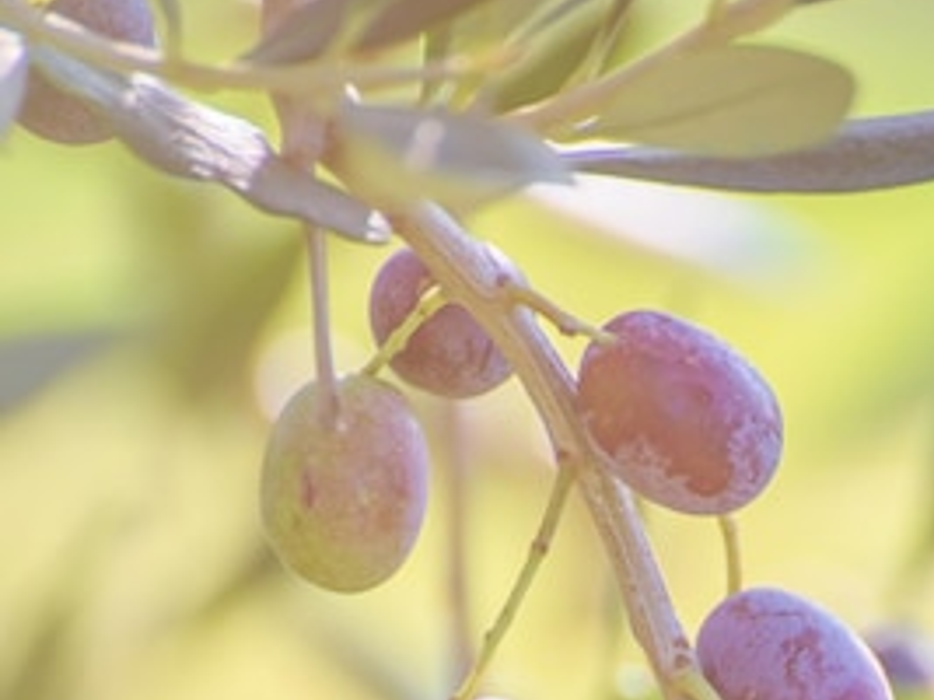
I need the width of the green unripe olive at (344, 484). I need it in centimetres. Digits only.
1.4
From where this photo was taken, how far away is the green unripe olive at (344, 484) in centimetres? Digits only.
37.7
